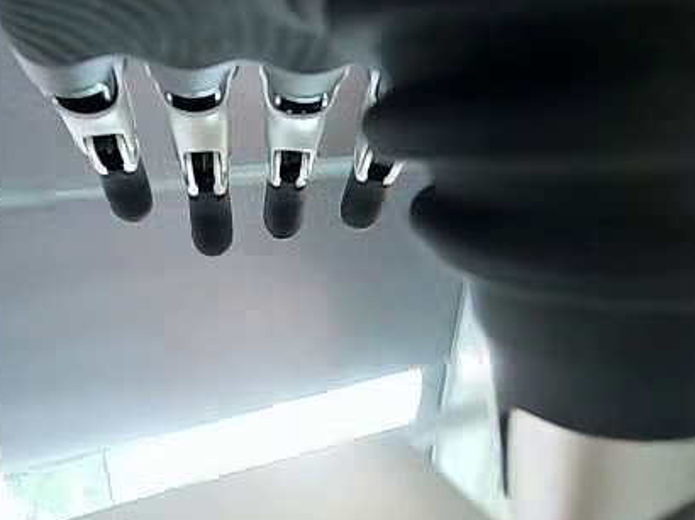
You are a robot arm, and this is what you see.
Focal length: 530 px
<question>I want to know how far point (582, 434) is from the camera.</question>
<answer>approx. 3.0 inches</answer>
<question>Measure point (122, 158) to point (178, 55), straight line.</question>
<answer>approx. 3.9 inches</answer>
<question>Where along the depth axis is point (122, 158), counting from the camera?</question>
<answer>approx. 6.9 inches</answer>
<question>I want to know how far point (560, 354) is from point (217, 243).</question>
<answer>approx. 7.4 inches</answer>
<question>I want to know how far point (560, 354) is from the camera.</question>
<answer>approx. 2.8 inches</answer>
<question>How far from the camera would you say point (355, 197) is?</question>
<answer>approx. 7.1 inches</answer>
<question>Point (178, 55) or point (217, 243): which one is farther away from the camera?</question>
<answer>point (217, 243)</answer>
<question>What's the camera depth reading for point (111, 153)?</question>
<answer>approx. 6.7 inches</answer>
